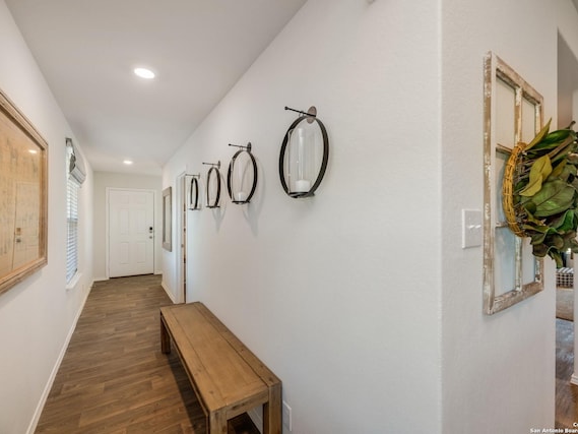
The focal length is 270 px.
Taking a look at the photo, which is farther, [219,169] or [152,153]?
[152,153]

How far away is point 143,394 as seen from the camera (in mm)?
2096

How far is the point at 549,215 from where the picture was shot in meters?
1.01

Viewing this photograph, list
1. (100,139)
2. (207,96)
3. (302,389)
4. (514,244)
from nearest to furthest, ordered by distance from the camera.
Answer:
(514,244)
(302,389)
(207,96)
(100,139)

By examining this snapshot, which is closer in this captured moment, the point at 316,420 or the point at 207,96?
the point at 316,420

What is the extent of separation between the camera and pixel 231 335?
212 centimetres

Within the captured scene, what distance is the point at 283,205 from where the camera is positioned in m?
1.54

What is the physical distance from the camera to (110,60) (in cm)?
189

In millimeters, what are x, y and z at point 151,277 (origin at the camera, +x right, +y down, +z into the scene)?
(-3053, 1359, 6087)

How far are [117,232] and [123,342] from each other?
3843mm

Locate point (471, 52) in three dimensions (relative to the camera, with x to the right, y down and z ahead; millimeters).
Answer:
(609, -548, 901)

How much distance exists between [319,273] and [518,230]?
31.8 inches

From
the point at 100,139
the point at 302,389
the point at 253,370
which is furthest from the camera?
the point at 100,139

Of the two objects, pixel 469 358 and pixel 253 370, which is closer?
pixel 469 358

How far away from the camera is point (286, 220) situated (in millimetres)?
1511

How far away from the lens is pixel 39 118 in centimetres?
199

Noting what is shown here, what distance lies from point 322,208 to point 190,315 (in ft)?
6.39

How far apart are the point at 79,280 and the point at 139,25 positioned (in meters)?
3.51

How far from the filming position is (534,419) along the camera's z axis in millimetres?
1254

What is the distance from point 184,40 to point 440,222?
177cm

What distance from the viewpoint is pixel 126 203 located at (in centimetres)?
620

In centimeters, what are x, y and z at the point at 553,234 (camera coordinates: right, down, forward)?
(100, 7, 102)

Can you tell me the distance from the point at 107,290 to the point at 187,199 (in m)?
2.83
